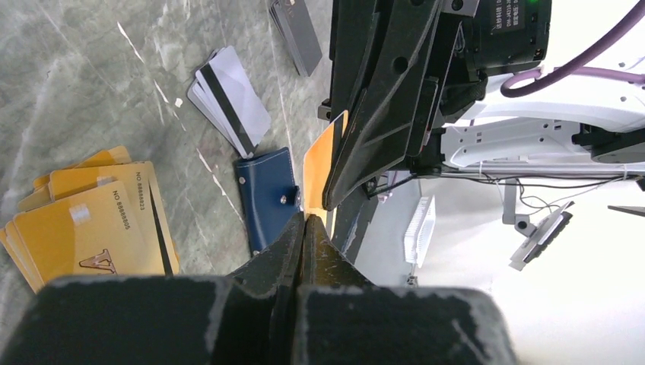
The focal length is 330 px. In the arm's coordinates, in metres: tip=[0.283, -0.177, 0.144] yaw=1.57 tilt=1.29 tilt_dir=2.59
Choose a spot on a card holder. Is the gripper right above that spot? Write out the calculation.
Card holder: pixel (269, 192)
Going straight down, the gripper lands at: (139, 216)
Gap right in the image: about 0.130 m
Gap up in the image: about 0.021 m
Image right, in the arm's axes = (cos(yaw), sin(yaw)) = (cos(1.57), sin(1.57)) = (0.001, 1.000)
Image up, in the arm's axes = (-sin(yaw), cos(yaw)) = (-1.000, 0.001)
Move = gap right * image right + gap up * image up = 0.130 * (0.001, 1.000) + 0.021 * (-1.000, 0.001) = (-0.021, 0.130) m
Goal = tip + move = (0.283, -0.177) + (-0.021, 0.130) = (0.262, -0.047) m
Length of the move = sqrt((-0.021)^2 + 0.130^2) = 0.132 m
Lined up (within 0.02 m)? 0.132 >= 0.02, so no
